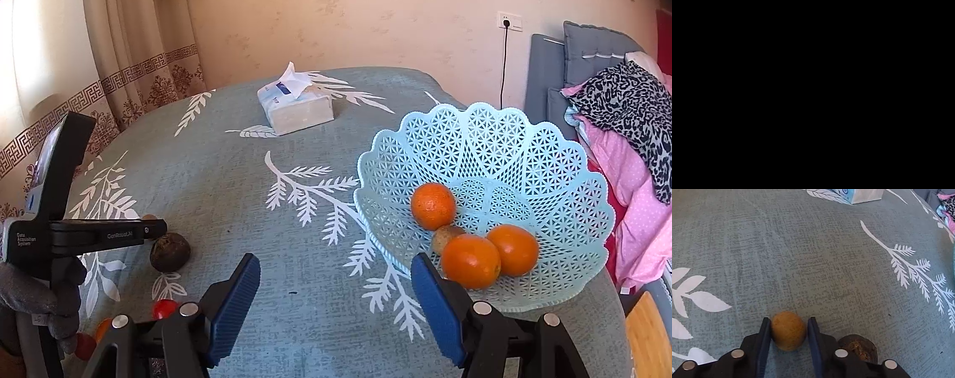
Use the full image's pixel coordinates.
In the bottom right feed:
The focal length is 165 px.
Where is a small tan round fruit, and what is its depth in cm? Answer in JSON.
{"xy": [788, 330], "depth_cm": 10.8}
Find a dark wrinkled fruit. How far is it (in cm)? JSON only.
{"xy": [858, 347], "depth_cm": 10.2}
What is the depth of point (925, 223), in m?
0.24
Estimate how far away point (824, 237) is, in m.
0.18
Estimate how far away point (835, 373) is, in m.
0.07
